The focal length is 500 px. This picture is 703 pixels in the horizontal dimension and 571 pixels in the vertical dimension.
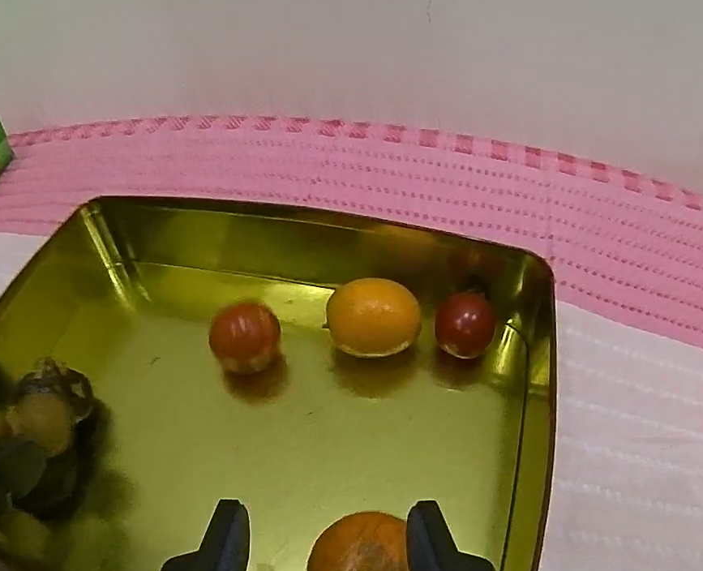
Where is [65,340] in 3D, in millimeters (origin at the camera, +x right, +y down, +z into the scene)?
(-152, 23, 235)

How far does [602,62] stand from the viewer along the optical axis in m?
0.292

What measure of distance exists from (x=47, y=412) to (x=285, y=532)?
0.355 feet

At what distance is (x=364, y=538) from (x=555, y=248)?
0.205 meters

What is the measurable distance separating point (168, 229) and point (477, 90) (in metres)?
0.233

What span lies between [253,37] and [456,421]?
12.29 inches

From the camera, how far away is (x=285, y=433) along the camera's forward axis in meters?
0.196

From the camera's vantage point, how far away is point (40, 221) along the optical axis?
1.043 ft

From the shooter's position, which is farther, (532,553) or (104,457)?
(104,457)

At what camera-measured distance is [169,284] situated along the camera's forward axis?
0.849 feet

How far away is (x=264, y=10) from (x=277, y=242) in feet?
0.693

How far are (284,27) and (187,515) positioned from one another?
0.329m

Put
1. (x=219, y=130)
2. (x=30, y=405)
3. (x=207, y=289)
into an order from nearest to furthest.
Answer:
(x=30, y=405)
(x=207, y=289)
(x=219, y=130)

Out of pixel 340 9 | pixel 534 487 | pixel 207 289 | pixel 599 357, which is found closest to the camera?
pixel 534 487

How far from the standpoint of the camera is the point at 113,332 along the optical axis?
23.6 cm

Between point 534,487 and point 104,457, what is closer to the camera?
point 534,487

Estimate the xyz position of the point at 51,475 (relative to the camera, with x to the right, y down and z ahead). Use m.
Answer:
(-0.120, 0.071, 0.162)

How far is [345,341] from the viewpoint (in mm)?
209

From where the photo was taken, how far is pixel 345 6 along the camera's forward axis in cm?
31.8

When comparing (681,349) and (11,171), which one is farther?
(11,171)

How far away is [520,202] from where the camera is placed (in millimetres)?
306

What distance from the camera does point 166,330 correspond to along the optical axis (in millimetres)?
237

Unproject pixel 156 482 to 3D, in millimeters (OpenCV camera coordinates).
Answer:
(-80, 78, 180)
